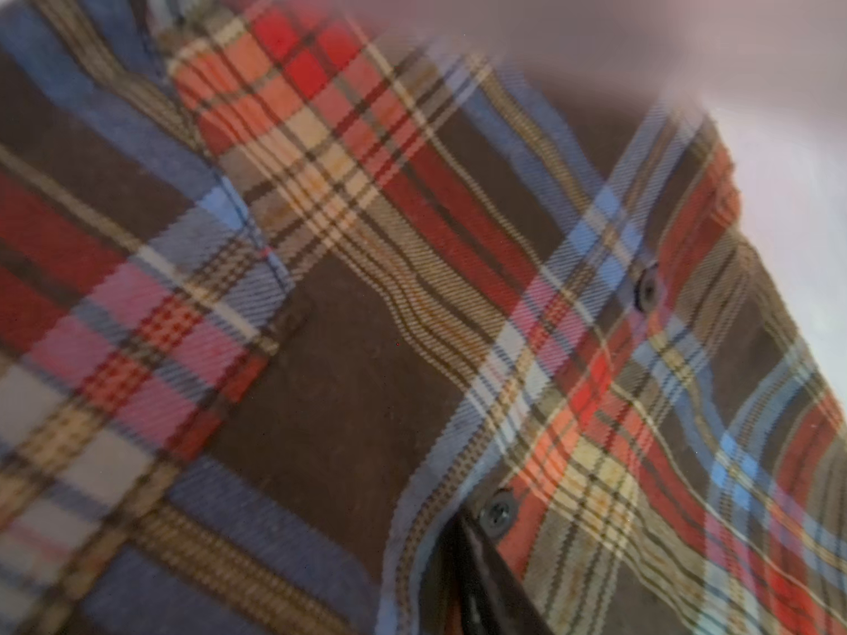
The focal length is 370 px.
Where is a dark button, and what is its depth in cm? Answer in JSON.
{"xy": [646, 296], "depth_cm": 12.7}
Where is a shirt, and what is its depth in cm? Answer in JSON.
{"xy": [282, 282], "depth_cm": 7.5}
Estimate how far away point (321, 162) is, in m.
0.082
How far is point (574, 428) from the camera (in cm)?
12.3
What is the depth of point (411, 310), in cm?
9.2
